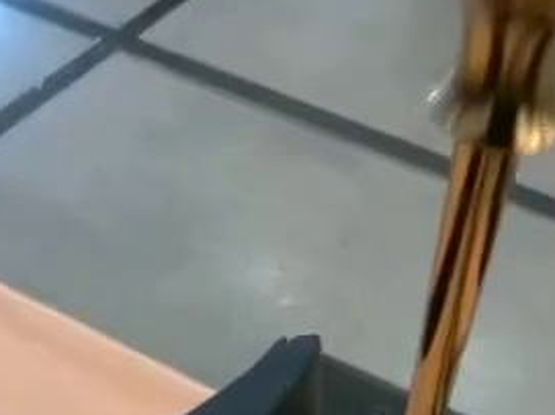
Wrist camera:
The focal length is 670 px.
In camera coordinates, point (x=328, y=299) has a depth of 1.5 m.
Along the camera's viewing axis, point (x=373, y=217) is 1.6 m out.
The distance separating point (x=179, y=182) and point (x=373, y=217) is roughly 0.5 m.
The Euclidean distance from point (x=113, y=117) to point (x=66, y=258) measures 0.5 m.
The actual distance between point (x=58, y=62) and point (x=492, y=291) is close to 1.4 m.
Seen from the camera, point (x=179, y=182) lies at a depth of 1.7 m.
